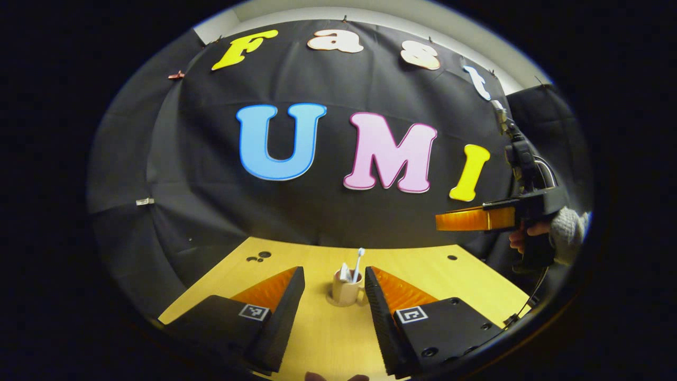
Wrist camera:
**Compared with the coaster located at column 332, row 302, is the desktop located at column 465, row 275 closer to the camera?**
no

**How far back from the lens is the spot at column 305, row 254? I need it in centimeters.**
Its depth is about 64.4 centimeters.

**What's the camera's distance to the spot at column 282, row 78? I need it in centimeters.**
Somewhere near 50.6 centimeters.

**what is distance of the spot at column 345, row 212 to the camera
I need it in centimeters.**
Its depth is about 66.6 centimeters.

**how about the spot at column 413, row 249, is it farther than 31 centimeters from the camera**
yes

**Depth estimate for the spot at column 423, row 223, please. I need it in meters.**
Around 0.687 meters.

